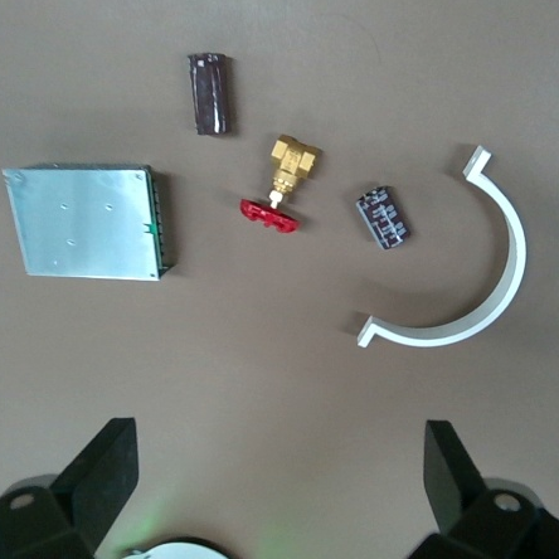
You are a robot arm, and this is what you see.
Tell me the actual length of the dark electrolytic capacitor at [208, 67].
approximately 61 millimetres
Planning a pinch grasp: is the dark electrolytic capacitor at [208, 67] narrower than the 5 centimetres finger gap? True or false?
true
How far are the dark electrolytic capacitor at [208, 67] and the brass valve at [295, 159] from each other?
approximately 97 millimetres
